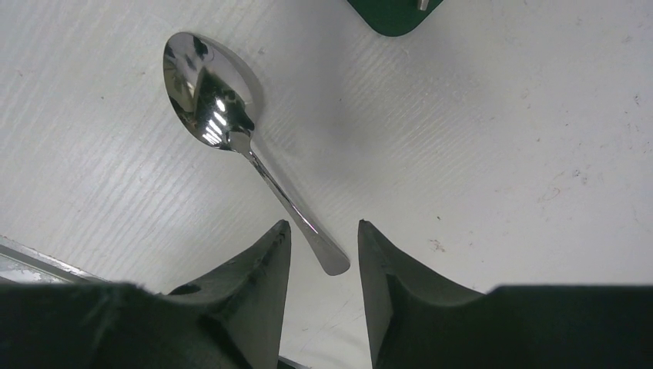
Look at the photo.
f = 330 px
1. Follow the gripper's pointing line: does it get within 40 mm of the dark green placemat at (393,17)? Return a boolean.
false
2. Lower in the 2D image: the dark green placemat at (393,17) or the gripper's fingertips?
the gripper's fingertips
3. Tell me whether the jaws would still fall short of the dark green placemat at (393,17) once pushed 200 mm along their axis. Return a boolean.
false
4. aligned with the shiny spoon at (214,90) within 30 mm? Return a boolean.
false
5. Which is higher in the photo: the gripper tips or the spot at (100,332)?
the gripper tips
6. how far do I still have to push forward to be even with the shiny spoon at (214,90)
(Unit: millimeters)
52 mm
